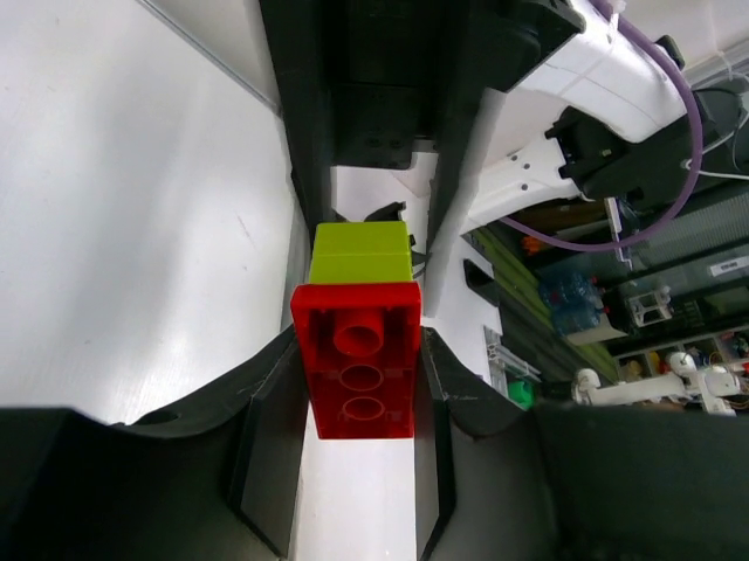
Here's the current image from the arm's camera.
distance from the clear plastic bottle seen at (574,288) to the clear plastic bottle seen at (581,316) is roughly twenty-eight centimetres
